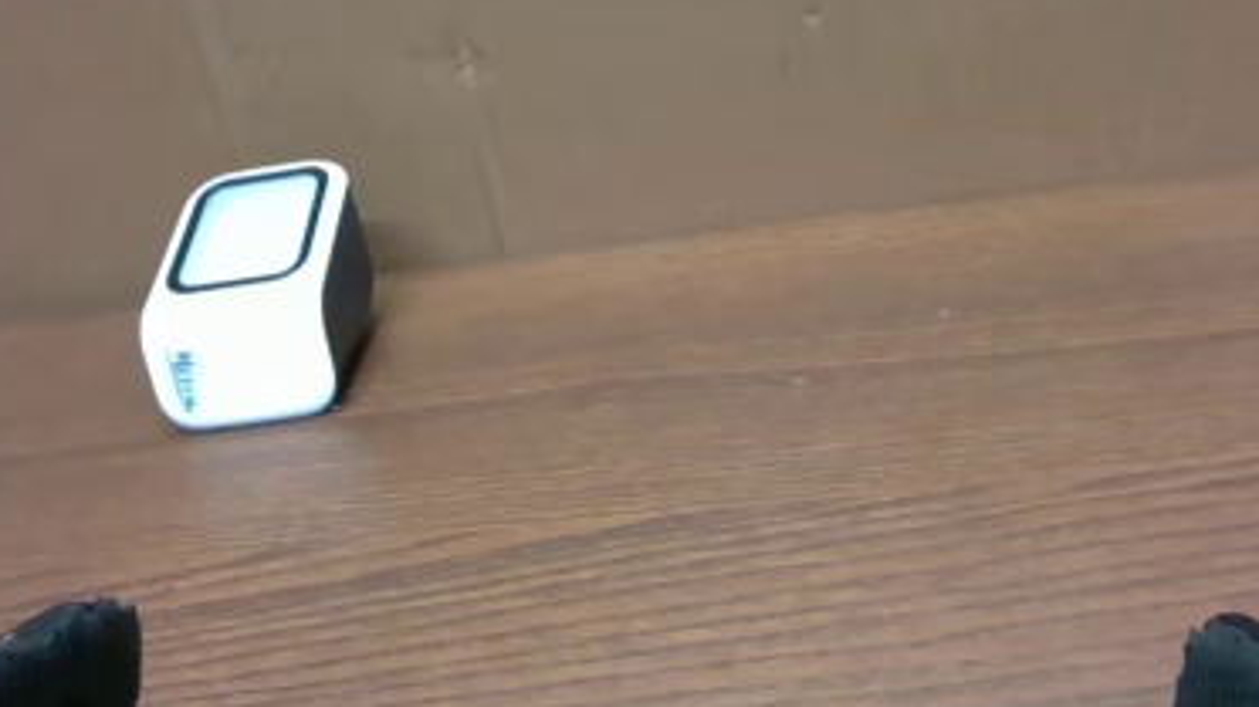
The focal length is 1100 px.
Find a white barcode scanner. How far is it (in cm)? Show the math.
Position in the image: (255, 312)
Edges: (144, 310), (369, 280)
Size in the image = sqrt((369 - 144)**2 + (310 - 280)**2) = 227 px
True size ~ 10.9 cm
Depth = focal length * true size / size in the image = 1100 * 10.9 / 227 = 52.8 cm
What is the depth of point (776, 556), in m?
0.381
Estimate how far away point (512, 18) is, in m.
0.602
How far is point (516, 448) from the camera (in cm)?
46.9
